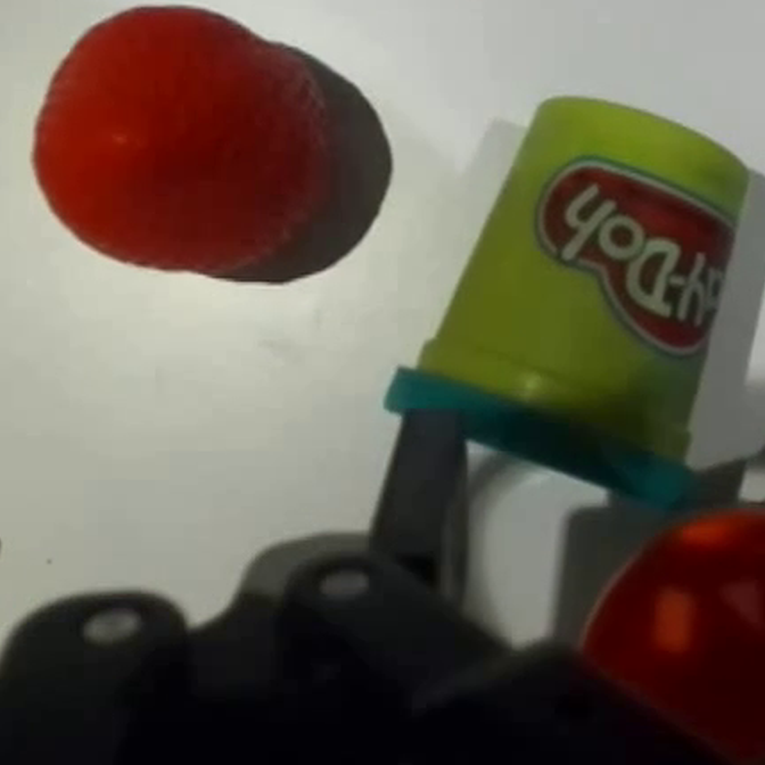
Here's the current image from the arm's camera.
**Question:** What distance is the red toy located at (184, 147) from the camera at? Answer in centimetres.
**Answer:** Roughly 19 centimetres from the viewpoint.

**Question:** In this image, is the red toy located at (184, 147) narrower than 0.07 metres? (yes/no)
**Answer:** Yes

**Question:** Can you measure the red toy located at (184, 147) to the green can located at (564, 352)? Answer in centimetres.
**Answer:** Close to 6 centimetres.

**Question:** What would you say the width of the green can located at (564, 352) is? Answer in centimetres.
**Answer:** Probably around 4 centimetres.

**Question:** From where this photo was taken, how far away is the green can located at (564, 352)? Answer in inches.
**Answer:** I'd estimate 7 inches.

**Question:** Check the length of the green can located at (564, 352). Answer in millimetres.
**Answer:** 55 millimetres or so.

